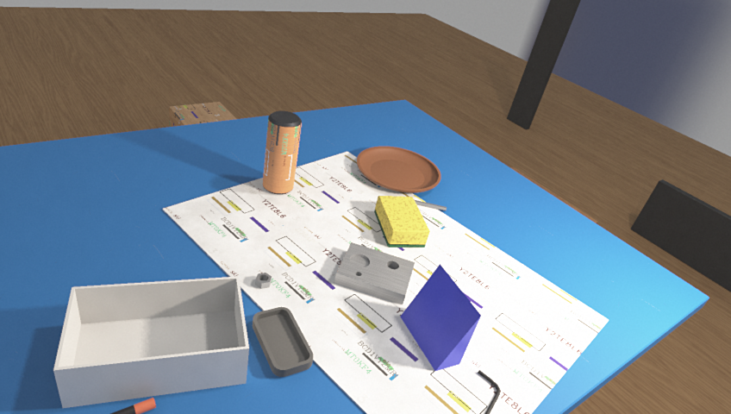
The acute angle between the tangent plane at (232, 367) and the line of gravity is 0 deg.
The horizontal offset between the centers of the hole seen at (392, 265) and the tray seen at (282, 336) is 21 centimetres.
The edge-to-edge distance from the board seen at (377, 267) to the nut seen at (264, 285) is 9 centimetres.
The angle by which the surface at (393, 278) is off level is 0 deg.
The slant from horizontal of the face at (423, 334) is 67 deg.
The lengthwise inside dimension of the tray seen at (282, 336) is 8 centimetres.
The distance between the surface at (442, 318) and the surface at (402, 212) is 24 centimetres.
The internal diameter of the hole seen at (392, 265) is 2 centimetres.
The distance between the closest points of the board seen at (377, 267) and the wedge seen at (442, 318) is 2 centimetres.
